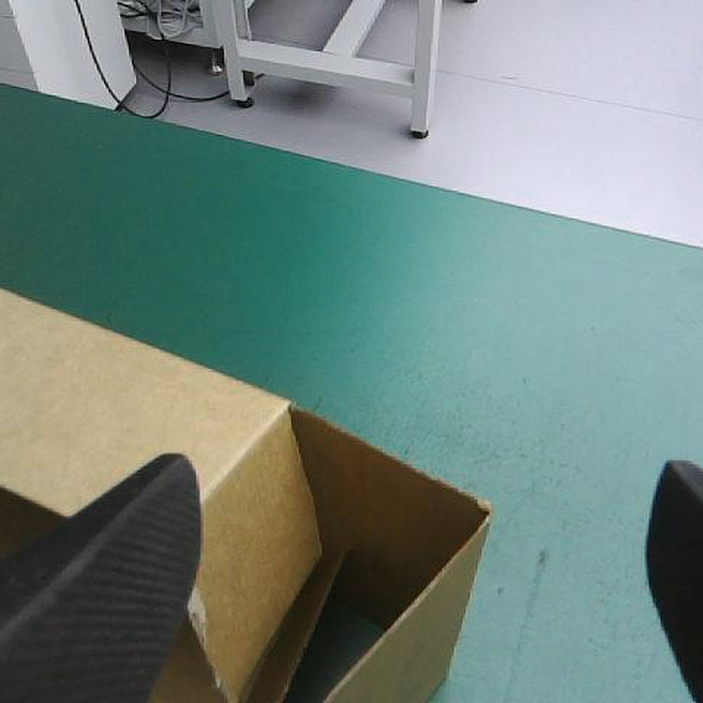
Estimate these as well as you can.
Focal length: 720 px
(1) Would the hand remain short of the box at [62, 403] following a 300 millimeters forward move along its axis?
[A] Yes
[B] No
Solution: B
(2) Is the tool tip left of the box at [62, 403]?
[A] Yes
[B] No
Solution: B
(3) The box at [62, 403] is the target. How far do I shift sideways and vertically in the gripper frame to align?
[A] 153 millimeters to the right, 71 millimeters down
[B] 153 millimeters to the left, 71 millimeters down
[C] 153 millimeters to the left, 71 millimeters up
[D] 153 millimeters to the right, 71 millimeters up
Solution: B
